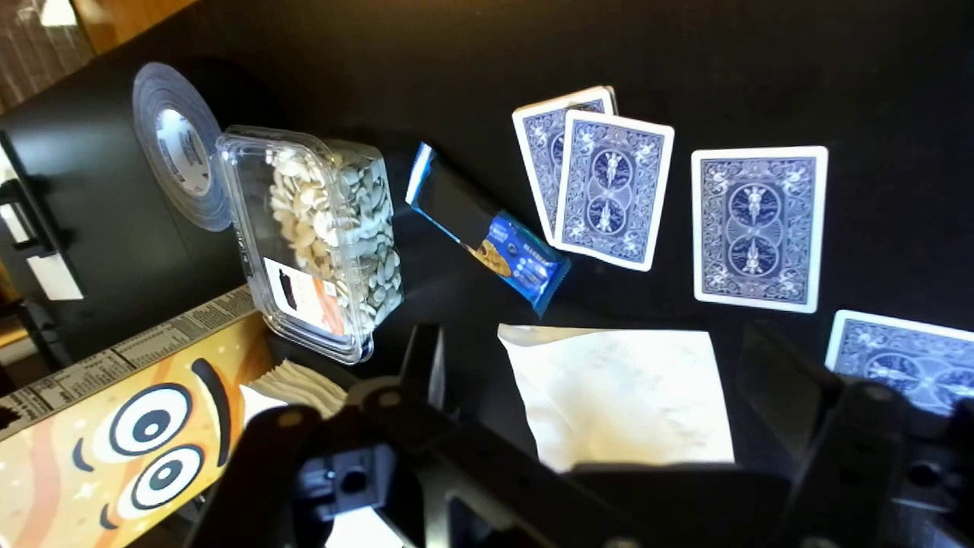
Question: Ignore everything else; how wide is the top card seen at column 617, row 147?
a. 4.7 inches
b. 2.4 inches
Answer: b. 2.4 inches

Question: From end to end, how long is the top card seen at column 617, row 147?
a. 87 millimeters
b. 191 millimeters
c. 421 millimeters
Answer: a. 87 millimeters

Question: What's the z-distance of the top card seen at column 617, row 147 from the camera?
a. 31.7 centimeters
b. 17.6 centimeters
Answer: a. 31.7 centimeters

